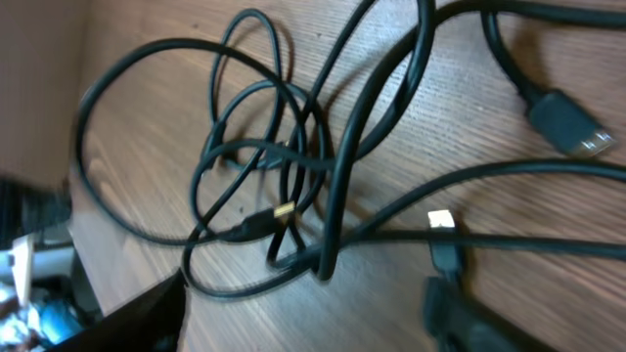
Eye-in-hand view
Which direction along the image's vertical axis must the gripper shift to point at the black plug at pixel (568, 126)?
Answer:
Up
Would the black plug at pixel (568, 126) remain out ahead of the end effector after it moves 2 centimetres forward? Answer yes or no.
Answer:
Yes
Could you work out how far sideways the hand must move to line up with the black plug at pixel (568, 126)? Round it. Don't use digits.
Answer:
Right: ten centimetres
